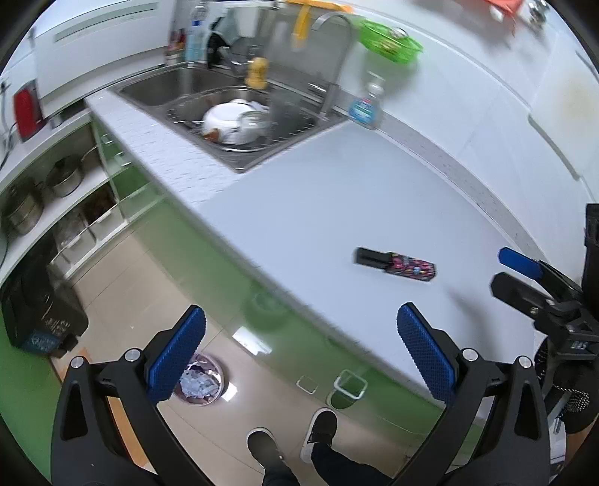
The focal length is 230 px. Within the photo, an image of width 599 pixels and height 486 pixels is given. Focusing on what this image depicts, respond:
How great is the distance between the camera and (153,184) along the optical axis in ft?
1.035

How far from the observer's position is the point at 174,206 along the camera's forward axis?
30.2 cm

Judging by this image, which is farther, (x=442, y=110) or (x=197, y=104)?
(x=197, y=104)

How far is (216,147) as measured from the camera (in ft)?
1.140

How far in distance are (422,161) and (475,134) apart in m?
0.178

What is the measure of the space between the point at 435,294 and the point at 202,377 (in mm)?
830

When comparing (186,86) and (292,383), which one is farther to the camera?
(292,383)

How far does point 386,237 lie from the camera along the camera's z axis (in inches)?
12.77

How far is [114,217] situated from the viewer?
0.912m

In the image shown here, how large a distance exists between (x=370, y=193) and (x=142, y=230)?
0.857 meters

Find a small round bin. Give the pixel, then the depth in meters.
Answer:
(198,381), 0.690 meters

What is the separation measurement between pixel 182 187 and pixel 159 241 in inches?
16.81

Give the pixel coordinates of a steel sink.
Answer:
[232, 112]

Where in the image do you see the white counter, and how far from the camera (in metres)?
[337, 194], 0.350 metres

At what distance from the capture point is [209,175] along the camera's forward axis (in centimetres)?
31.1

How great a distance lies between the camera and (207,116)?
18.36 inches

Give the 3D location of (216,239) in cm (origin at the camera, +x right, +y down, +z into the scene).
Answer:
(-10.5, -0.3, 27.7)

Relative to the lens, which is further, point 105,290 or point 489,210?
point 105,290

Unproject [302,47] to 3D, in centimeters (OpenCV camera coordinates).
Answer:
(0.6, -45.3, 39.2)

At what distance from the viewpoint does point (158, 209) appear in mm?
388
